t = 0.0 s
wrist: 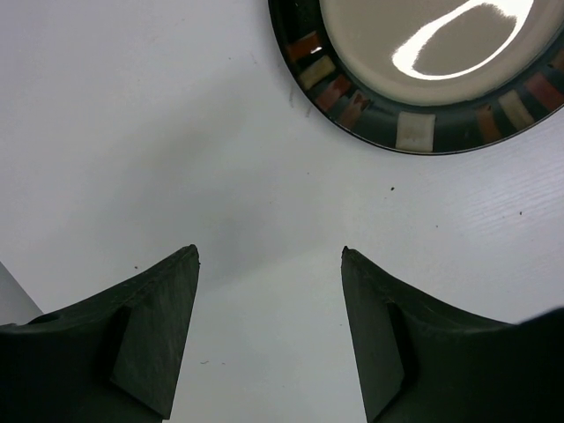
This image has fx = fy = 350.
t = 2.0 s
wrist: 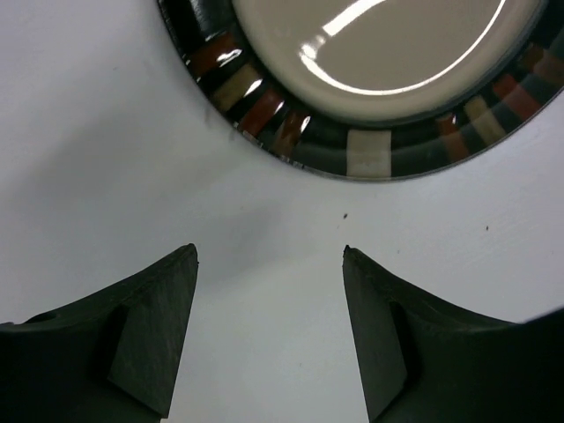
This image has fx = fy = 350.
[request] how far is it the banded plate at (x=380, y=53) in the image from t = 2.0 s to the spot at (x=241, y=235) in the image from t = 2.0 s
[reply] They're about 13.7 cm apart.
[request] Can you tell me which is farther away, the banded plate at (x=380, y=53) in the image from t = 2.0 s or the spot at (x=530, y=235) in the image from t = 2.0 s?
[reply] The spot at (x=530, y=235) in the image from t = 2.0 s is further away.
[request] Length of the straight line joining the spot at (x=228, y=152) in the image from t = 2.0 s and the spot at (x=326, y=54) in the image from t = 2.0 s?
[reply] Somewhere around 7.8 cm.
